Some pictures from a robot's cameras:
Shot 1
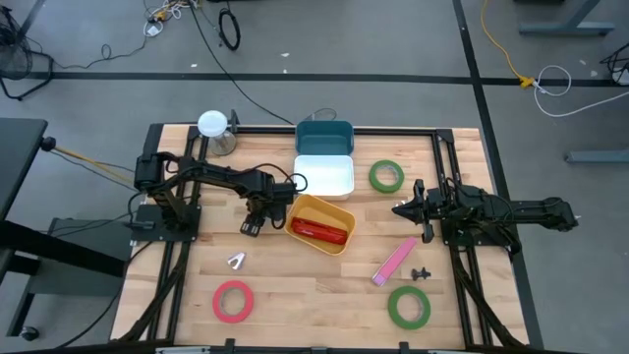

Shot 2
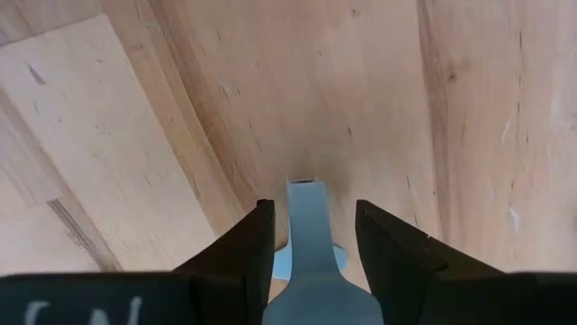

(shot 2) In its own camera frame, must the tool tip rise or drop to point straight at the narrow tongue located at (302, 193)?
up
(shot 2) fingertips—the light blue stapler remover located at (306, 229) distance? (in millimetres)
17mm
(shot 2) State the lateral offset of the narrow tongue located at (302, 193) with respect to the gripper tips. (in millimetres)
left by 6mm
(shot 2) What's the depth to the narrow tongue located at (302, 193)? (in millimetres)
99mm
